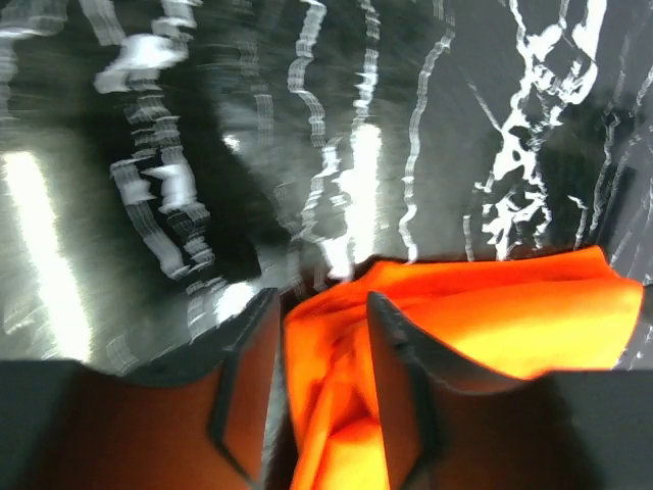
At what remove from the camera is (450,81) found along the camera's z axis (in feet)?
0.53

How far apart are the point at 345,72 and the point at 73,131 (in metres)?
0.09

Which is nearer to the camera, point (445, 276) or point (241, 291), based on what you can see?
point (241, 291)

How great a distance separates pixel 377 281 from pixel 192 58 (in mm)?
114

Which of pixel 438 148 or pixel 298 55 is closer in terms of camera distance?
pixel 298 55

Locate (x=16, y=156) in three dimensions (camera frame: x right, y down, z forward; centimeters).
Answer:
(-8.6, -2.5, 10.9)

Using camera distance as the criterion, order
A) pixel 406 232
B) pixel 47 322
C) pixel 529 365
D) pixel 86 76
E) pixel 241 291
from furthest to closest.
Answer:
1. pixel 529 365
2. pixel 406 232
3. pixel 241 291
4. pixel 47 322
5. pixel 86 76

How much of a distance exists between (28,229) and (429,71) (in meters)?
0.15

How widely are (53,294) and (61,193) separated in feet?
0.11

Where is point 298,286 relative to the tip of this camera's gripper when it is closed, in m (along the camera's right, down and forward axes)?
(-0.011, -0.004, 0.018)

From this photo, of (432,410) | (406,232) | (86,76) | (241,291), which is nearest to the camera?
(432,410)

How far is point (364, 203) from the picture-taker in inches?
6.53

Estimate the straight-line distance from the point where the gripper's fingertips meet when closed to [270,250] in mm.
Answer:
28

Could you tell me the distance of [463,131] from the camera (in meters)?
0.17

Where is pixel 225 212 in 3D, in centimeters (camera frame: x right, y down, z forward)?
(-3.6, -1.3, 14.1)

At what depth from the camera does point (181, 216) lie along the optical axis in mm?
135

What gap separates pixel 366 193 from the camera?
0.17 metres

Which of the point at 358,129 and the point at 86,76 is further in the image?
the point at 358,129

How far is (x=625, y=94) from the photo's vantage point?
214 mm

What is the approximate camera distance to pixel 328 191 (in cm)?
15.6

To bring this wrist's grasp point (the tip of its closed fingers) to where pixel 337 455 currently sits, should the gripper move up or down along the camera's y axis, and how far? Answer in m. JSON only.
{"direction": "down", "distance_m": 0.078}

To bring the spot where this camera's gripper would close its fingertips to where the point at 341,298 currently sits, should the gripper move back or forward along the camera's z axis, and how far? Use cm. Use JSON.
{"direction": "forward", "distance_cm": 2.5}

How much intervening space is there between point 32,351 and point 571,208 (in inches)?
10.57

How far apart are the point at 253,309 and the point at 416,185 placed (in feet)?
0.31

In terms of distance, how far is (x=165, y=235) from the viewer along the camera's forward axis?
0.14 meters

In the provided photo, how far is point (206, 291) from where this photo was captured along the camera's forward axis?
5.91 inches

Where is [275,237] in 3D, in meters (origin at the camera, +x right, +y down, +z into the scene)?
(-0.020, -0.004, 0.154)
